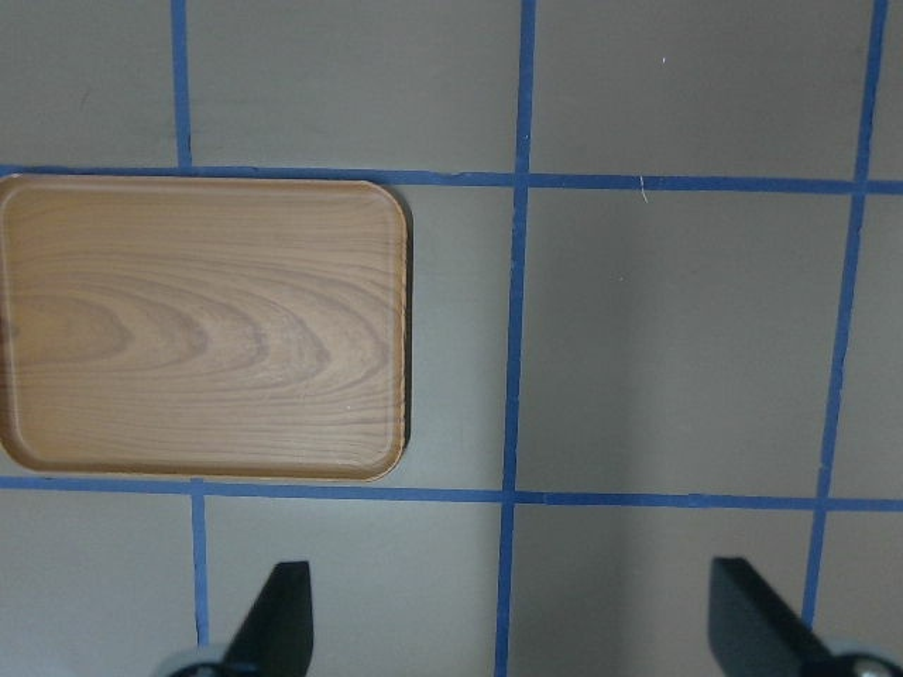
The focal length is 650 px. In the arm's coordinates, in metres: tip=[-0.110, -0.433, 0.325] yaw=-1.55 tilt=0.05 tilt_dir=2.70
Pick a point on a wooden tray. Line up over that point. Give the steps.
Wooden tray: pixel (205, 325)
Spot straight below the gripper: (481, 352)
Gap right in the picture: about -0.207 m
Gap up in the picture: about 0.023 m
Picture right, in the arm's axes = (cos(yaw), sin(yaw)) = (cos(-1.55), sin(-1.55)) = (0.021, -1.000)
Picture up, in the arm's axes = (-sin(yaw), cos(yaw)) = (1.000, 0.021)
Move = gap right * picture right + gap up * picture up = -0.207 * (0.021, -1.000) + 0.023 * (1.000, 0.021) = (0.019, 0.207) m
New position = tip + move = (-0.110, -0.433) + (0.019, 0.207) = (-0.091, -0.226) m
Distance to move = sqrt(0.019^2 + 0.207^2) = 0.208 m
Already lined up (within 0.02 m)? 0.208 >= 0.02, so no
